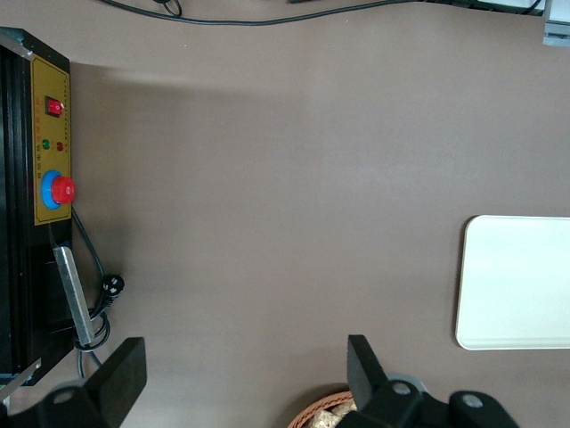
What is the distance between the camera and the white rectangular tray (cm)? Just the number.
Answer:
65.2
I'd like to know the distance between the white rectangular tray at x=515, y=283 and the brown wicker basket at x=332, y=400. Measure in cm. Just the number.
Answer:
40.7
